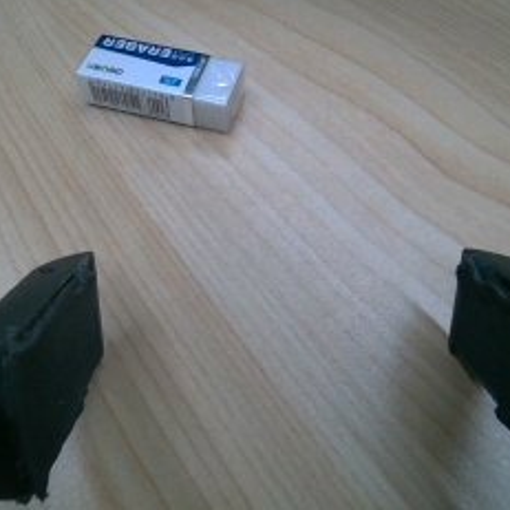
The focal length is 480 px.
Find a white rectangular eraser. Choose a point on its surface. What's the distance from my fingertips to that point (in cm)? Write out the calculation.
Where the fingertips would meet: pixel (273, 272), depth ≈ 11.2 cm
White rectangular eraser: pixel (153, 80), depth ≈ 12.6 cm
Ahead = object depth − fingertip depth = 12.6 − 11.2 = 1.4 cm
Right of the fingertips ≈ -3.0 cm
Down from the fingertips ≈ -5.0 cm
Distance = √(ahead² + right² + down²) = √(1.4² + (-3.0)² + (-5.0)²) = 6.0 cm
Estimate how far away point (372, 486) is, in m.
0.090
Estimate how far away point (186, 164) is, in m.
0.127
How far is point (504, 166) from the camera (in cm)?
12.7
